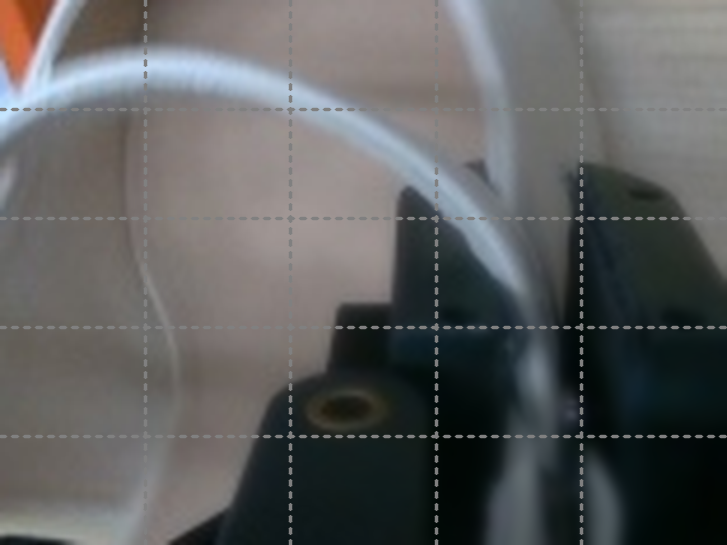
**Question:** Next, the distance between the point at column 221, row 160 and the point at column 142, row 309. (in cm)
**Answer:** 2.7

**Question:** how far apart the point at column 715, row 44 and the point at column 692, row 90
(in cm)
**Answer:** 0.8

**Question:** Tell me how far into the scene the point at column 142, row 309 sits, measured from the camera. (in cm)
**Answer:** 16.4

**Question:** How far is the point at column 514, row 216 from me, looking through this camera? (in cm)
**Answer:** 9.6

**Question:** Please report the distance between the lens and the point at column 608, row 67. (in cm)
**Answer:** 15.3

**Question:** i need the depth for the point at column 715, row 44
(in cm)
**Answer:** 14.7

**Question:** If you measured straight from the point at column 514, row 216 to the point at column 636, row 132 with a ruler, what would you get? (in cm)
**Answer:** 6.2

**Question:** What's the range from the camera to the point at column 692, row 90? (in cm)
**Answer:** 14.7

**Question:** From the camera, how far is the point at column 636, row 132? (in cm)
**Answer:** 14.9

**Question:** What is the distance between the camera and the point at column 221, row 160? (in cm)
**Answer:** 16.2

